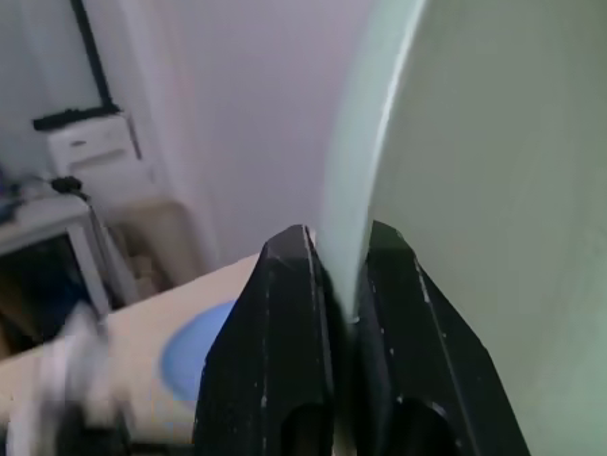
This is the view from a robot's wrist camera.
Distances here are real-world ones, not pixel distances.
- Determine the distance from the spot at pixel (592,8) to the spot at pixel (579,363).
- The straight-line distance between the spot at pixel (592,8) and the spot at pixel (579,363) is 11.2 cm.
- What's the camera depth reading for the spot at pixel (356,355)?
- Seen from the camera, the spot at pixel (356,355) lies at a depth of 7.0 cm.
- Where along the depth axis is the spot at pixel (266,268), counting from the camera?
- The spot at pixel (266,268) appears at a camera distance of 7.1 cm.
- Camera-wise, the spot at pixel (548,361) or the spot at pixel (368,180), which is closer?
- Looking at the spot at pixel (548,361) and the spot at pixel (368,180), what sits nearer the lens is the spot at pixel (368,180).
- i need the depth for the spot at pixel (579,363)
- The camera's distance to the spot at pixel (579,363) comes out to 18.2 cm.
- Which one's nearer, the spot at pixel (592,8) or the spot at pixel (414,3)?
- Weighing the spot at pixel (592,8) against the spot at pixel (414,3) for camera distance, the nearer is the spot at pixel (414,3).
